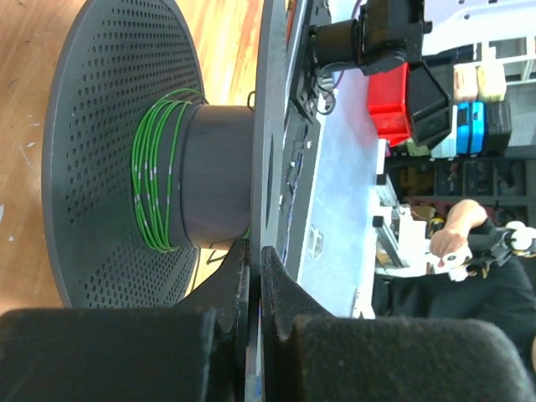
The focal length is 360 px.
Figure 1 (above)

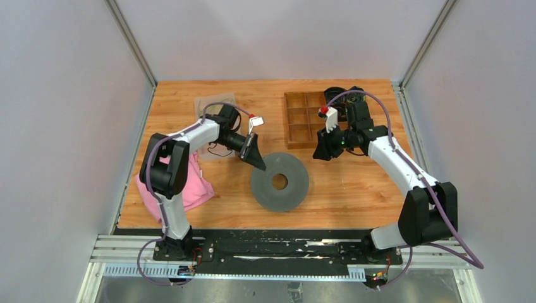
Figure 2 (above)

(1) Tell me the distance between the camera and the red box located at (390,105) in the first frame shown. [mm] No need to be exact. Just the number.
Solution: 787
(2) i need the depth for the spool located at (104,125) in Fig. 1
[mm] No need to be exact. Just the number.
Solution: 143
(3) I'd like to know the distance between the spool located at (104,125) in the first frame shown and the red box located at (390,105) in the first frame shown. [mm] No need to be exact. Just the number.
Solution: 745
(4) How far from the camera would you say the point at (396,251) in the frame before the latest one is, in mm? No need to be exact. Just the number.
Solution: 1054
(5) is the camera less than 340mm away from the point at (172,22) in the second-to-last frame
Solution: yes
